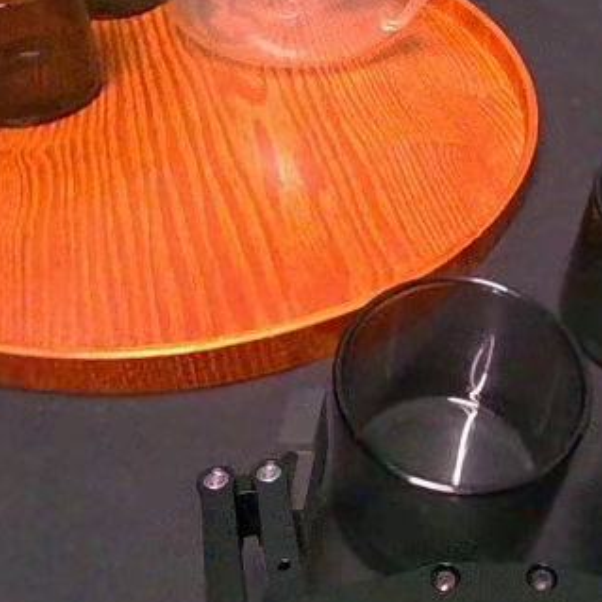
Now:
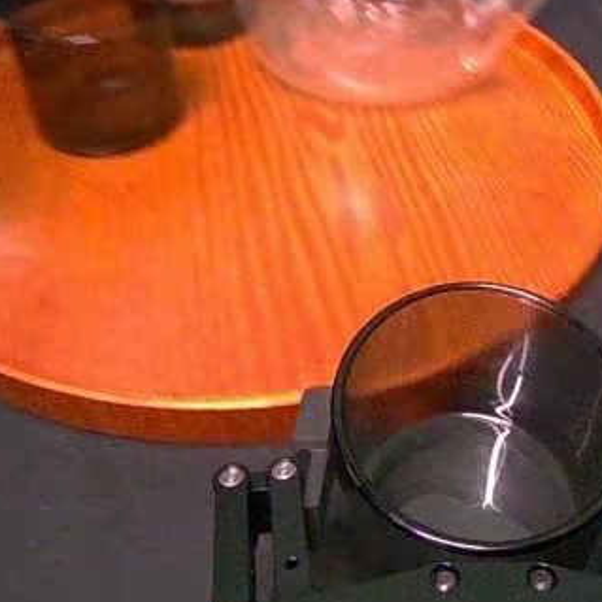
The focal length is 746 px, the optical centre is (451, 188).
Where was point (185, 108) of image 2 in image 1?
[105, 76]
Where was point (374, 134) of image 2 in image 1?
[296, 97]
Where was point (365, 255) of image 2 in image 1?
[288, 211]
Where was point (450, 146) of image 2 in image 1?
[371, 106]
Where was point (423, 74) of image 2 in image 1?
[342, 37]
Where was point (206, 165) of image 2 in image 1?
[127, 131]
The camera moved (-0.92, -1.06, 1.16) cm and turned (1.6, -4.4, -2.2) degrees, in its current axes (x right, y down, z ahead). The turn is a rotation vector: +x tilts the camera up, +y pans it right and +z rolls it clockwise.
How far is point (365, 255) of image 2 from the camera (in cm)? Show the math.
In image 1: (288, 211)
Lens distortion: small
Without the rotation = (288, 211) rotated by (-1.6, 4.4, 2.2) degrees = (346, 226)
Parallax in y = 226 - 255 = -29 px
Pixels from centre = 226 - 188 = 38 px
Depth = (focal length * move down - pixels from centre * move ahead) / parallax = (746 * (-1.06) - 38 * 1.16) / (-29) = (-790.76 - 44.08) / (-29) = -834.84 / (-29) = 28.8 cm
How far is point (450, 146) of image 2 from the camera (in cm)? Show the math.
In image 1: (371, 106)
Lens distortion: small
Without the rotation = (371, 106) rotated by (-1.6, 4.4, 2.2) degrees = (431, 126)
Parallax in y = 126 - 146 = -20 px
Pixels from centre = 126 - 188 = -62 px
Depth = (focal length * move down - pixels from centre * move ahead) / parallax = (746 * (-1.06) - (-62) * 1.16) / (-20) = (-790.76 - (-71.92)) / (-20) = -718.84 / (-20) = 35.9 cm
